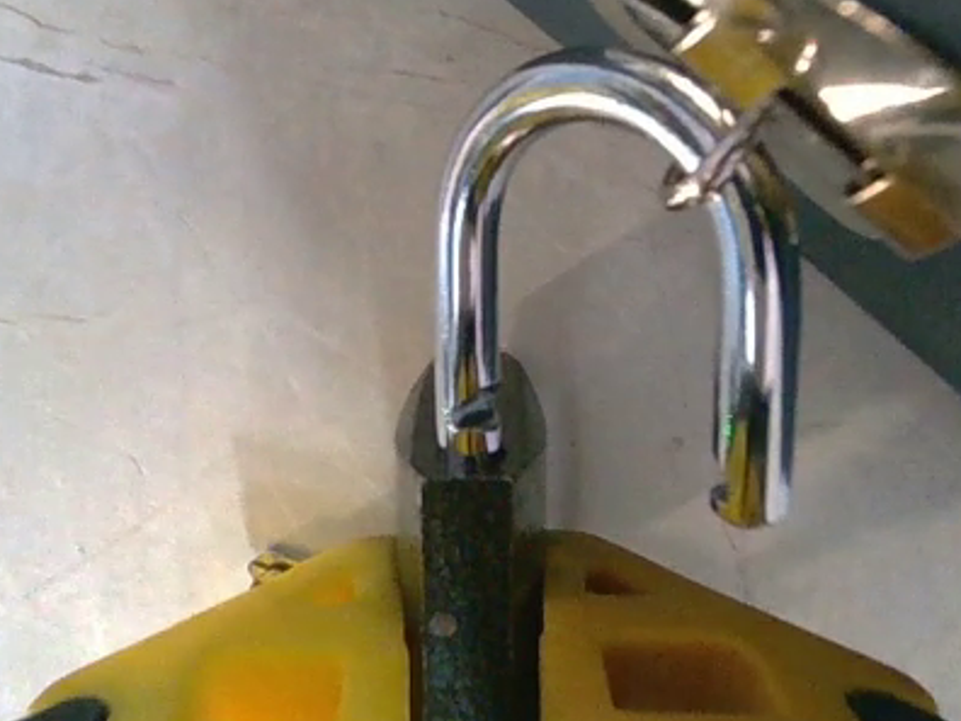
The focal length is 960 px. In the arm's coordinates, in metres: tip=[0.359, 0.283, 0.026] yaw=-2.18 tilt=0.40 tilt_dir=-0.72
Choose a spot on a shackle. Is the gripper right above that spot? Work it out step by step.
Shackle: pixel (603, 236)
Spot straight below the gripper: (472, 596)
Gap right in the image ≈ 0.015 m
Gap up in the image ≈ 0.035 m
Image right, in the arm's axes = (cos(yaw), sin(yaw)) = (cos(-2.18), sin(-2.18)) = (-0.572, -0.820)
Image up, in the arm's axes = (-sin(yaw), cos(yaw)) = (0.820, -0.572)
Move = gap right × image right + gap up × image up = 0.015 × (-0.572, -0.820) + 0.035 × (0.820, -0.572) = (0.020, -0.032) m
Goal = tip + move = (0.359, 0.283) + (0.020, -0.032) = (0.379, 0.251) m
Length of the move = √(0.020² + (-0.032)²) = 0.038 m
Lined up (within 0.02 m)? 0.038 ≥ 0.02, so no
